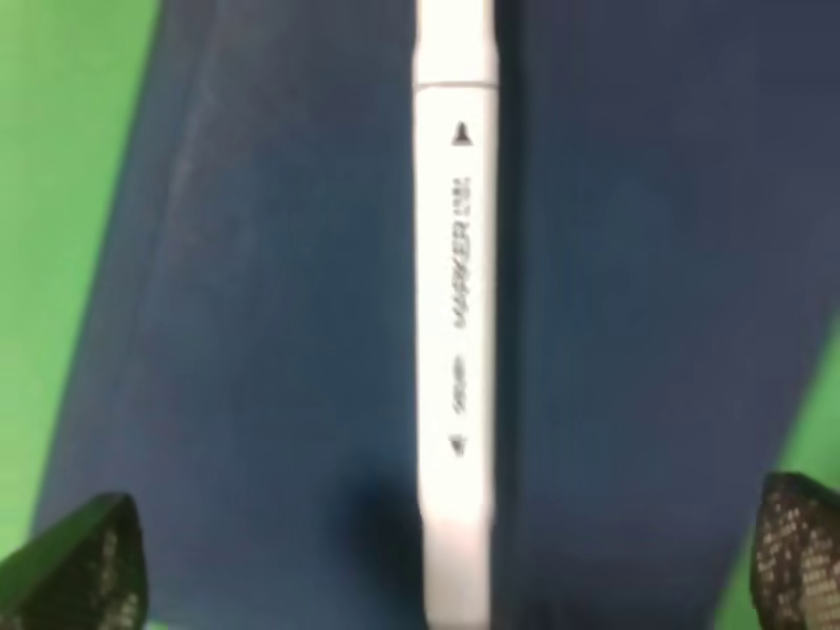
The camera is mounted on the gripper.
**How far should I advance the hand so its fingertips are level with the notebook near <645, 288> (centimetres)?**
That'd be 6.9 cm.

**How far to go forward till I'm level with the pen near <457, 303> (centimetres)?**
Approximately 5.1 cm.

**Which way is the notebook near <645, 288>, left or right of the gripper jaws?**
From what I can see, right.

